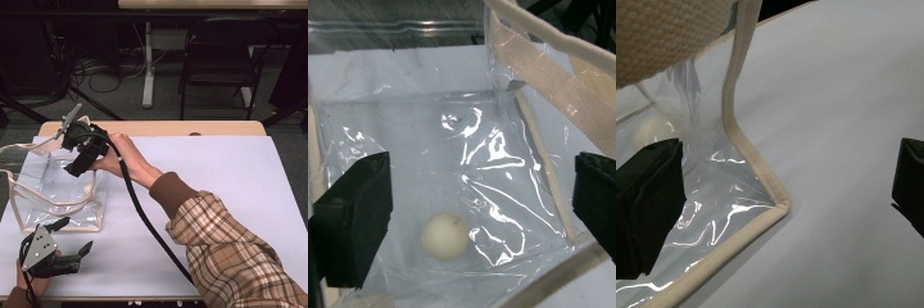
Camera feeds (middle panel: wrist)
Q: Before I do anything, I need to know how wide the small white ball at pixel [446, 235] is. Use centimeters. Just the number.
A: 4.5
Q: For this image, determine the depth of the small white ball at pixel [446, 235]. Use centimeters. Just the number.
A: 27.1
